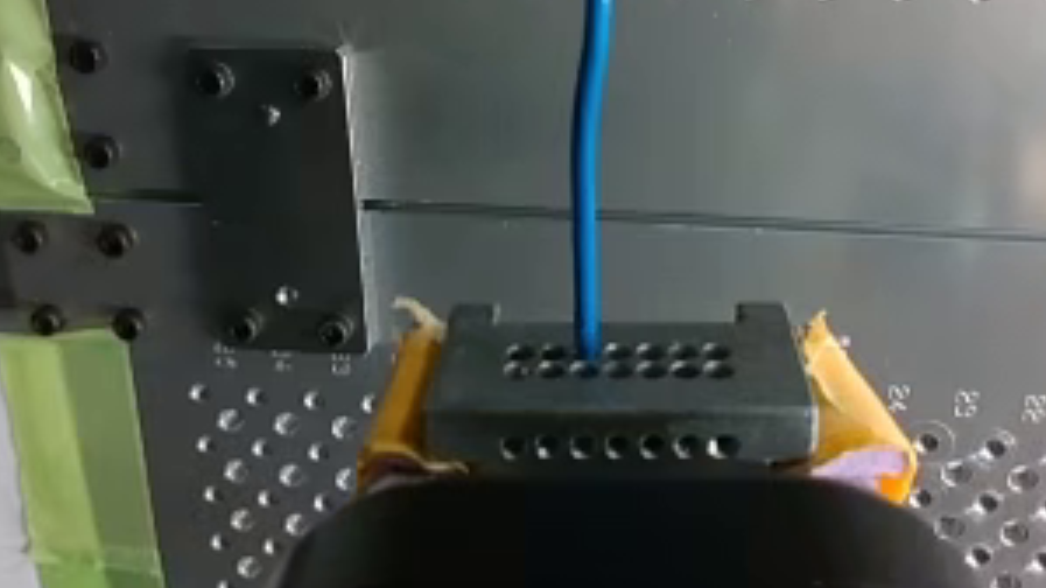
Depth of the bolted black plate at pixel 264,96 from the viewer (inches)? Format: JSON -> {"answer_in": 12.4}
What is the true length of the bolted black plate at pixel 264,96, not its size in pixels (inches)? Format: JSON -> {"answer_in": 3.9}
